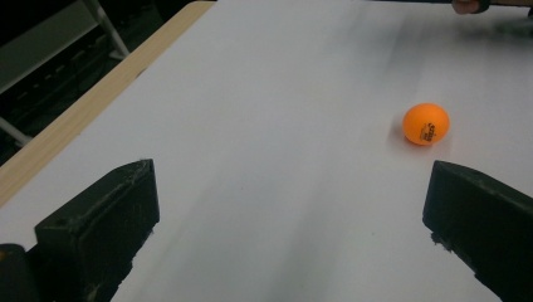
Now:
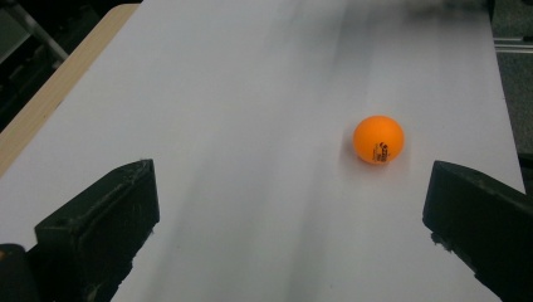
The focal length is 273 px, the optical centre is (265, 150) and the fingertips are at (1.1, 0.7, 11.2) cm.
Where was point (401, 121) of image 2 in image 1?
[448, 108]
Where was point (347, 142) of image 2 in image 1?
[396, 125]
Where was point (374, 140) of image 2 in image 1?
[421, 123]
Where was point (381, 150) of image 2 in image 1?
[428, 129]
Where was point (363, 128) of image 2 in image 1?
[413, 113]
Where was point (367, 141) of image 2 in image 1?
[415, 123]
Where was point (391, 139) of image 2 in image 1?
[437, 122]
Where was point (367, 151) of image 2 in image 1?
[414, 131]
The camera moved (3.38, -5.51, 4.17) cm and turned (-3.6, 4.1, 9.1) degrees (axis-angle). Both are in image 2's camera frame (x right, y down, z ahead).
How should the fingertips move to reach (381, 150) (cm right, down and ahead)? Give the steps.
Match in image 1: (428, 129)
Lens distortion: small
Without the rotation = (428, 129) rotated by (3.6, -4.1, -9.1) degrees = (398, 89)
Parallax in y = 89 - 150 = -61 px
Pixels from centre = 89 - 150 = -61 px
Depth = (focal length · move down - pixels from centre · move ahead) / parallax = (273 · (-5.51) - (-61) · 4.17) / (-61) = (-1504.23 - (-254.37)) / (-61) = -1249.86 / (-61) = 20.5 cm
Right of the camera = (x - centre x) · depth / focal length = (381 - 265) · 20.5 / 273 = 8.7 cm
Down from the camera = (y - centre y) · depth / focal length = (150 - 150) · 20.5 / 273 = 0.0 cm
From the fingertips = (right, down, depth) - fingertips = (8.7, 0.0, 20.5) - (1.1, 0.7, 11.2) = (7.6, -0.7, 9.3) cm
Is that point where the fingertips would close? no
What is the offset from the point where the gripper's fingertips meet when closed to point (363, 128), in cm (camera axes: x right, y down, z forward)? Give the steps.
Match in image 1: (413, 113)
Lens distortion: small
Without the rotation = (413, 113) rotated by (3.6, -4.1, -9.1) degrees = (382, 76)
Parallax in y = 76 - 128 = -52 px
Pixels from centre = 76 - 150 = -74 px
Depth = (focal length · move down - pixels from centre · move ahead) / parallax = (273 · (-5.51) - (-74) · 4.17) / (-52) = (-1504.23 - (-308.58)) / (-52) = -1195.65 / (-52) = 23.0 cm
Right of the camera = (x - centre x) · depth / focal length = (363 - 265) · 23.0 / 273 = 8.3 cm
Down from the camera = (y - centre y) · depth / focal length = (128 - 150) · 23.0 / 273 = -1.9 cm
From the fingertips = (right, down, depth) - fingertips = (8.3, -1.9, 23.0) - (1.1, 0.7, 11.2) = (7.2, -2.6, 11.8) cm
Is that point where the fingertips would close? no
